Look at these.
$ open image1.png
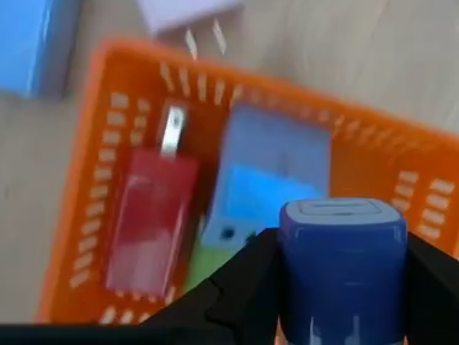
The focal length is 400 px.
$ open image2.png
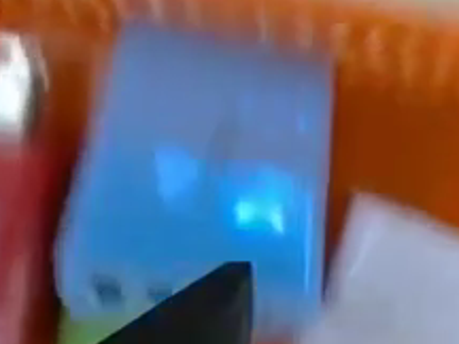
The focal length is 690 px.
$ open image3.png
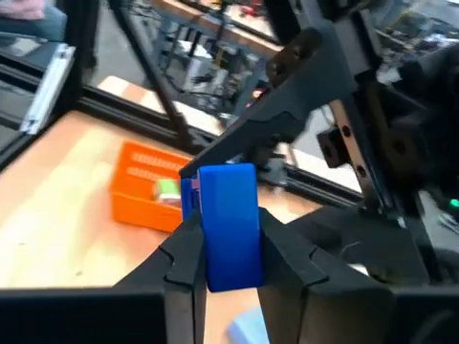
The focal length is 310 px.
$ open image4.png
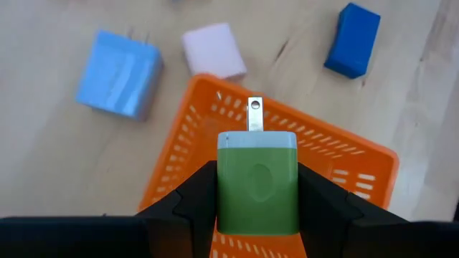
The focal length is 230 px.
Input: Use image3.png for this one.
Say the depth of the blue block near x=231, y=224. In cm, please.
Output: 8.9 centimeters
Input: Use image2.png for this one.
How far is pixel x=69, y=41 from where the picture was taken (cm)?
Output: 16.7 centimeters
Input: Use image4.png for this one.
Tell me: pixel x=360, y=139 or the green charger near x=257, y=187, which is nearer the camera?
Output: the green charger near x=257, y=187
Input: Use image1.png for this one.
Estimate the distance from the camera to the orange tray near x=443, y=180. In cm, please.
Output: 16.3 centimeters
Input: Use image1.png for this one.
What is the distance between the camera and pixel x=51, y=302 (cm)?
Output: 14.3 centimeters
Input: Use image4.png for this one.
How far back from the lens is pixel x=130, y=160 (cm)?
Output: 18.4 centimeters
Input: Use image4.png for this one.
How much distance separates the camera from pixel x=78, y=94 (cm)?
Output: 15.5 centimeters
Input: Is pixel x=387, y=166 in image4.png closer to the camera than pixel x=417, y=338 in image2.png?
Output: no
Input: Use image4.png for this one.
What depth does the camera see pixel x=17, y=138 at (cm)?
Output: 17.1 centimeters
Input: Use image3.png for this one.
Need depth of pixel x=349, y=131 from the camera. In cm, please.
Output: 15.5 centimeters
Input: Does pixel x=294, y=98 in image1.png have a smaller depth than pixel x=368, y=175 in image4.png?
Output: yes
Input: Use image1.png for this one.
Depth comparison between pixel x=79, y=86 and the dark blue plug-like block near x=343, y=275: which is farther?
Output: pixel x=79, y=86
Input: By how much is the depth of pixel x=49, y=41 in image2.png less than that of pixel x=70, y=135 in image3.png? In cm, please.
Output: 31.3 centimeters
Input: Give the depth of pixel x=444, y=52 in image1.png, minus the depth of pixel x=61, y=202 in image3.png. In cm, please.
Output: -18.0 centimeters
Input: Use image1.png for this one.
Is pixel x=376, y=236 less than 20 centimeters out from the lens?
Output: yes
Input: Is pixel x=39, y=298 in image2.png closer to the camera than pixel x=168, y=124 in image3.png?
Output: yes
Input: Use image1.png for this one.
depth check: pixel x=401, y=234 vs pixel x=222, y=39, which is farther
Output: pixel x=222, y=39
